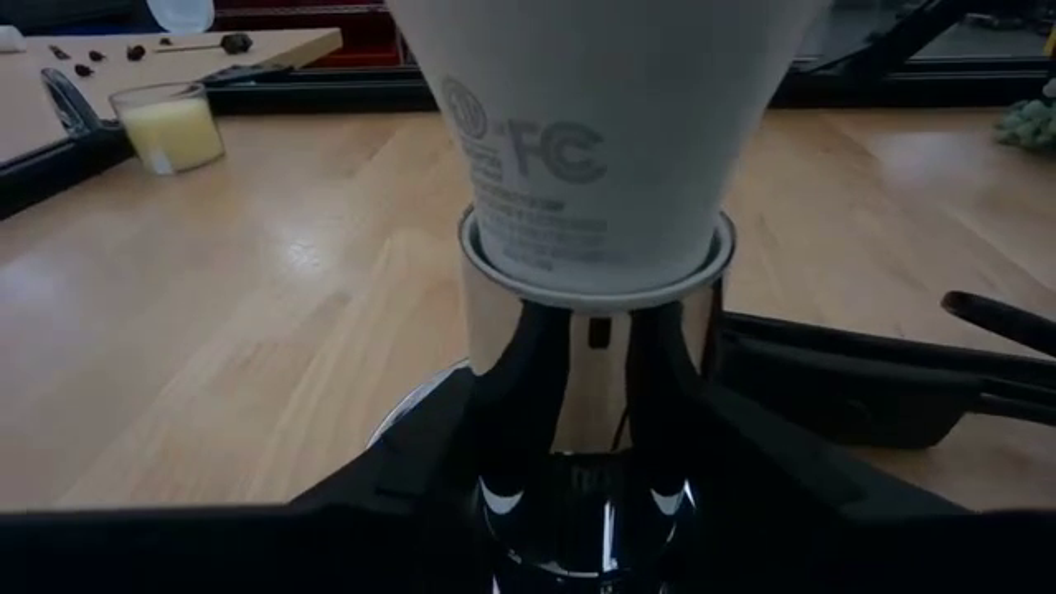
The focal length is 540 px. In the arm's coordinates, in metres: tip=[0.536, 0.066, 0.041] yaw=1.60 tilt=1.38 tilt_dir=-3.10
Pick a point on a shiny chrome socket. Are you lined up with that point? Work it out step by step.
Shiny chrome socket: pixel (593, 396)
Where the gripper would land if lowered straight down: (579, 517)
Gap right in the image ≈ -0.001 m
Gap up in the image ≈ -0.025 m, after correcting for the viewing angle (in raw pixels, the point is above the landing spot)
Image right, in the arm's axes = (cos(yaw), sin(yaw)) = (cos(1.60), sin(1.60)) = (-0.029, 1.000)
Image up, in the arm's axes = (-sin(yaw), cos(yaw)) = (-1.000, -0.029)
Move = gap right · image right + gap up · image up = -0.001 · (-0.029, 1.000) + (-0.025) · (-1.000, -0.029) = (0.025, 0.000) m
Goal = tip + move = (0.536, 0.066) + (0.025, 0.000) = (0.561, 0.066) m
Length of the move = √(0.025² + 0.000²) = 0.025 m
Lined up (within 0.02 m)? 0.025 ≥ 0.02, so no
